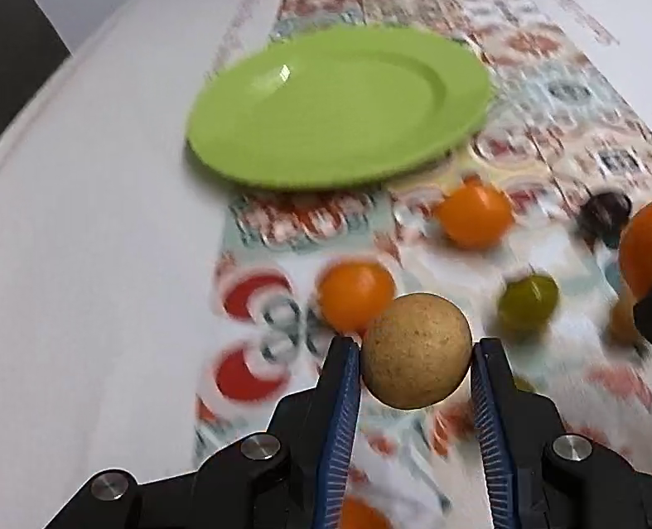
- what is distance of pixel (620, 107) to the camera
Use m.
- Approx. 0.318 m
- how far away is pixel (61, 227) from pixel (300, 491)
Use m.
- Approx. 0.318 m
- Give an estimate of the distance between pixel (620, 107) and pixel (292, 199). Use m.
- Approx. 0.248 m
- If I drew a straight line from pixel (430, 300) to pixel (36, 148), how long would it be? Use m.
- Approx. 0.444 m
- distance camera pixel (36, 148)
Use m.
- Approx. 0.423 m
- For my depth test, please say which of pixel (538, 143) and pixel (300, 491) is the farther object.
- Pixel (538, 143)
